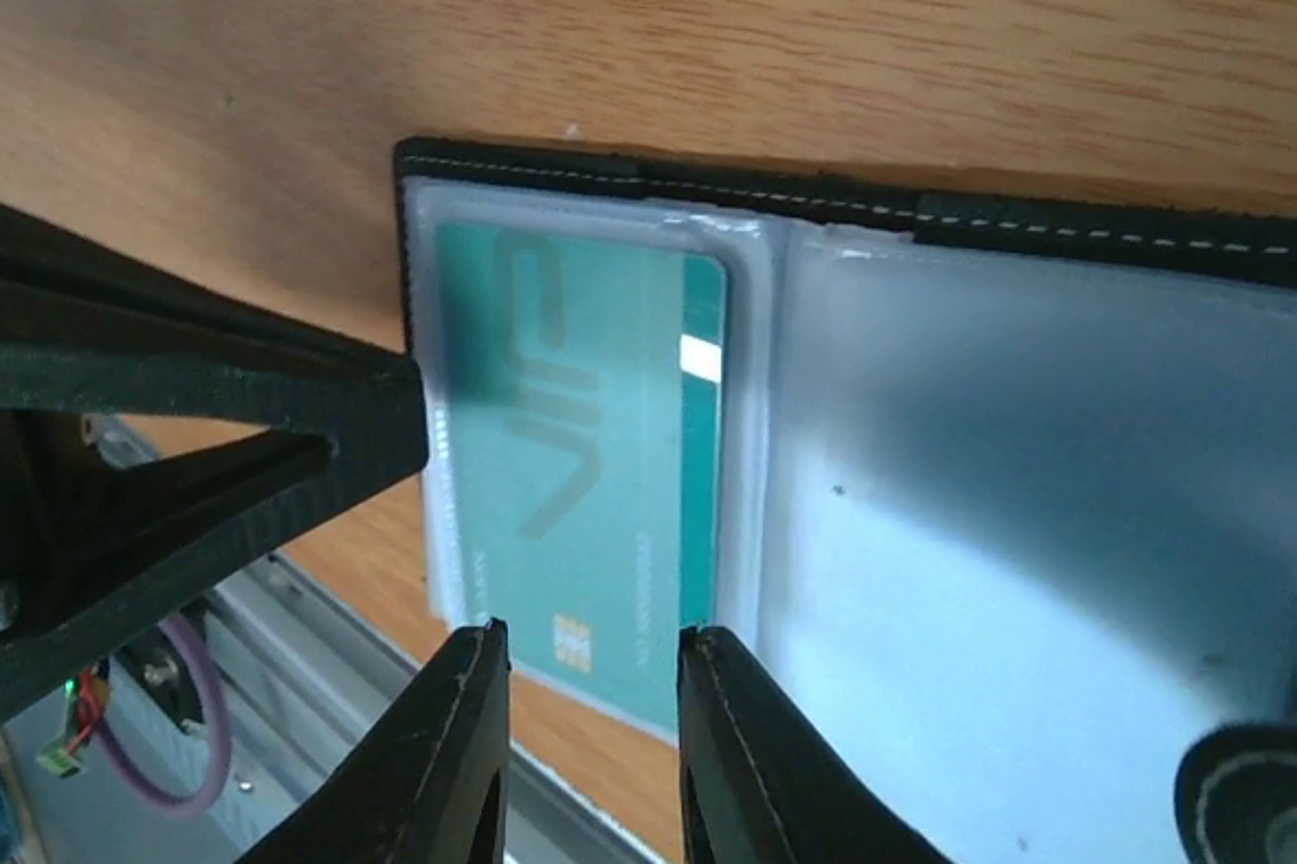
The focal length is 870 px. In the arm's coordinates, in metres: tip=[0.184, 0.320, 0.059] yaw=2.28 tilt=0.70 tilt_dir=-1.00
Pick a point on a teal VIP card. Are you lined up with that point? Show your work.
Teal VIP card: pixel (581, 344)
Where the gripper would land if lowered straight down: (774, 524)
Offset right in the picture: about -0.035 m
Offset up in the picture: about 0.019 m
Picture right, in the arm's axes = (cos(yaw), sin(yaw)) = (cos(2.28), sin(2.28)) = (-0.651, 0.759)
Picture up, in the arm's axes = (-sin(yaw), cos(yaw)) = (-0.759, -0.651)
Move = offset right * picture right + offset up * picture up = -0.035 * (-0.651, 0.759) + 0.019 * (-0.759, -0.651) = (0.008, -0.039) m
Goal = tip + move = (0.184, 0.320) + (0.008, -0.039) = (0.192, 0.281) m
Distance to move = sqrt(0.008^2 + (-0.039)^2) = 0.040 m
Lined up (within 0.02 m)? 0.040 >= 0.02, so no
